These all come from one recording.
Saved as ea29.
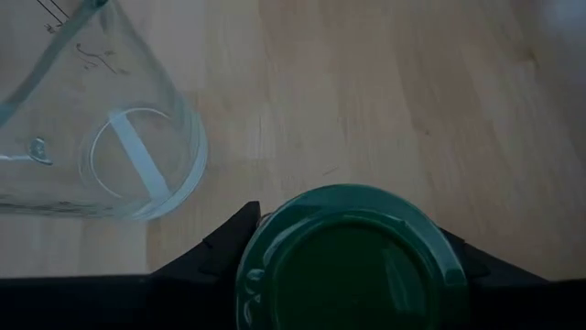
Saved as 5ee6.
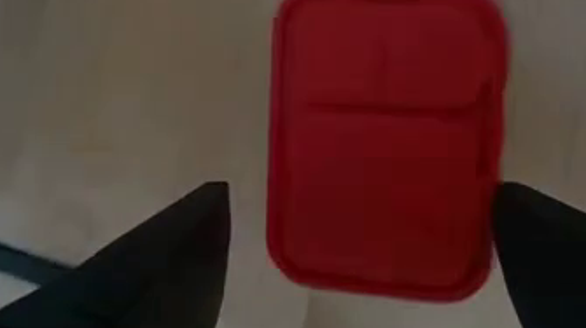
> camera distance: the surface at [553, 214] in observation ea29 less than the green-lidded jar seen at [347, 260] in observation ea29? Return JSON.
{"answer": false}
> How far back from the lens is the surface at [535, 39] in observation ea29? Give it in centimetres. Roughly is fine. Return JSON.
{"answer_cm": 20}
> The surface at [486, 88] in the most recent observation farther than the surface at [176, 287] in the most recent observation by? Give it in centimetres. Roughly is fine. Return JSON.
{"answer_cm": 3}
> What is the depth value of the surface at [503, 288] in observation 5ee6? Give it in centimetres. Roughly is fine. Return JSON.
{"answer_cm": 19}
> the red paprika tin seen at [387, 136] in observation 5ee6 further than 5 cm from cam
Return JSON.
{"answer": true}
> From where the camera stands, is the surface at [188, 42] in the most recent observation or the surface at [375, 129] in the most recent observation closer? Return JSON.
{"answer": "surface at [375, 129] in the most recent observation"}
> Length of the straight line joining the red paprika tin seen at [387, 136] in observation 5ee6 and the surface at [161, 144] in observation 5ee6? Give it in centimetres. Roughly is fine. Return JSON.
{"answer_cm": 12}
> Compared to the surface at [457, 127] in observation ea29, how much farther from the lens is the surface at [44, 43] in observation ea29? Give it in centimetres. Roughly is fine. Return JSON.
{"answer_cm": 5}
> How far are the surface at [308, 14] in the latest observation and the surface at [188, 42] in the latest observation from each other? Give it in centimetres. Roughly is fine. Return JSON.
{"answer_cm": 11}
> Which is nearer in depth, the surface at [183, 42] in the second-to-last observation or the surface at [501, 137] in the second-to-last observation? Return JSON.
{"answer": "surface at [501, 137] in the second-to-last observation"}
